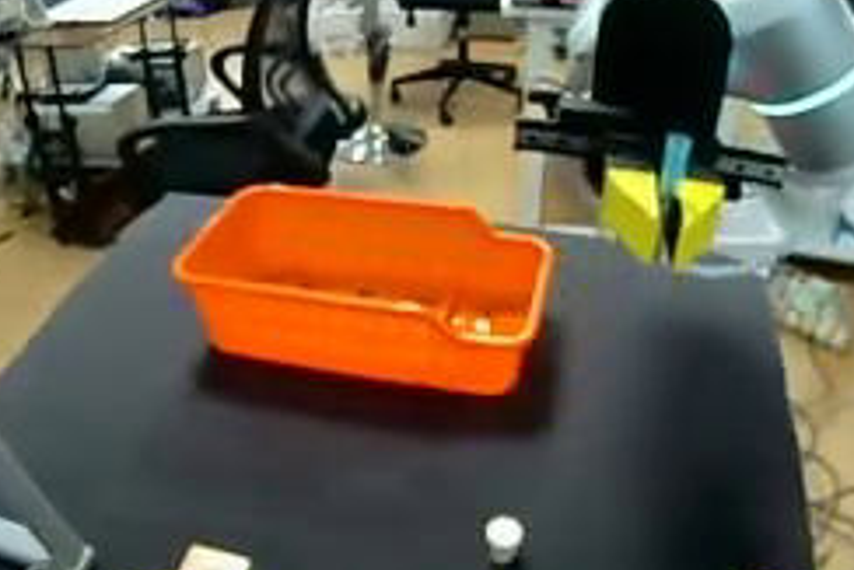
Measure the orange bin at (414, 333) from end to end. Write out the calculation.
Real span: about 32.3 cm
Edges: (176, 259), (544, 309)
Apparent span = sqrt((544 - 176)^2 + (309 - 259)^2) = 371 px
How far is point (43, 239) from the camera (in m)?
2.25
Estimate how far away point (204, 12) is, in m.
4.57
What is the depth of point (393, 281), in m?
0.69
